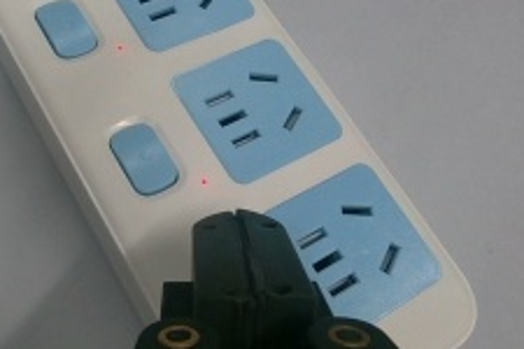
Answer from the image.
- Width across the blue switch near (150, 168), please. I need it in m.
= 0.011
- Tell me the actual length of the blue switch near (150, 168). I need it in m.
= 0.017
- What distance is there between the blue switch near (150, 168) and the power strip near (194, 124)? I need it in m.
= 0.017
- Give me the range from the camera to the power strip near (194, 124). I need it in m.
= 0.125
- Give me the range from the camera to the blue switch near (150, 168). I need it in m.
= 0.120
